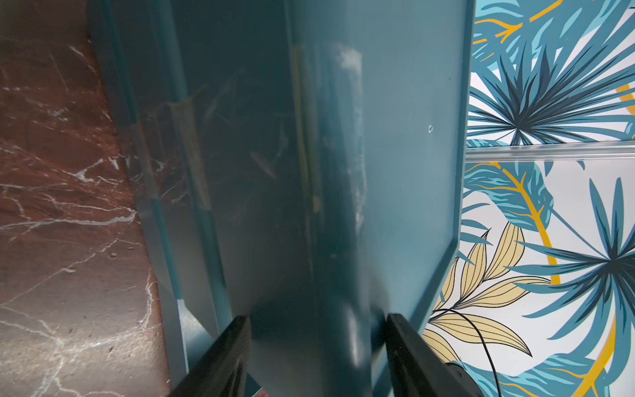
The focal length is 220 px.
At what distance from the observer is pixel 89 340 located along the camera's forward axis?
0.610 feet

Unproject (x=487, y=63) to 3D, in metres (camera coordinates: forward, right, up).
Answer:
(0.448, 0.347, 0.255)

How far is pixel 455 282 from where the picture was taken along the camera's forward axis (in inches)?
26.14

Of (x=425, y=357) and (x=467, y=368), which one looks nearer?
(x=425, y=357)

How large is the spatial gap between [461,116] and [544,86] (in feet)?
1.626

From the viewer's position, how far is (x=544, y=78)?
44.7 centimetres

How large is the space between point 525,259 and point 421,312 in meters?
0.684

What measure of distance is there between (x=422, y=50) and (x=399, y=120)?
0.039 m

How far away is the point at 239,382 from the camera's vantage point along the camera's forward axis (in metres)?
0.085

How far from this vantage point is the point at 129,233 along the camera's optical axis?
201 mm

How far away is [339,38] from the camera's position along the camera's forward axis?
5.2 cm

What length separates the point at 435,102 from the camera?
12.3 centimetres

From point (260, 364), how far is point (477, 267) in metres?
0.746

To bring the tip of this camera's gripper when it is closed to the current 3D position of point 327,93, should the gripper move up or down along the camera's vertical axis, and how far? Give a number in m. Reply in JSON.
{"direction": "up", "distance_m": 0.074}

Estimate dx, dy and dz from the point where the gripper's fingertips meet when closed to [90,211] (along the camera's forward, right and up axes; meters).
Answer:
(0.085, -0.184, 0.040)

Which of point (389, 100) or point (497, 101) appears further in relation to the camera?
point (497, 101)

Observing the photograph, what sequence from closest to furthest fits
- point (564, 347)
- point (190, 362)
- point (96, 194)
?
point (96, 194)
point (190, 362)
point (564, 347)

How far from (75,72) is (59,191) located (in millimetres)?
85

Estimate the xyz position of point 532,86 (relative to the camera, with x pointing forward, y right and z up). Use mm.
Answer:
(469, 459, 220)

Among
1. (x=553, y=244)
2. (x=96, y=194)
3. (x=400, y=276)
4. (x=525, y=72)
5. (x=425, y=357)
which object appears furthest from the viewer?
(x=553, y=244)

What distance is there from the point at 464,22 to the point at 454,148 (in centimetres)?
8.0

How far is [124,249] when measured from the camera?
19.9cm

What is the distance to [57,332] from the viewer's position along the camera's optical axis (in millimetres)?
172

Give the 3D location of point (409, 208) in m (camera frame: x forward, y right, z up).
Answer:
(0.106, 0.045, -0.005)

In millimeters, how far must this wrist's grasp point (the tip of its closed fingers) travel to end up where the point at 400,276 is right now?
43

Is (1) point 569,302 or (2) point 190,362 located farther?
(1) point 569,302

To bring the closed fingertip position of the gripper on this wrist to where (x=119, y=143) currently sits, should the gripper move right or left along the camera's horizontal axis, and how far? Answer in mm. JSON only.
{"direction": "left", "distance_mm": 163}
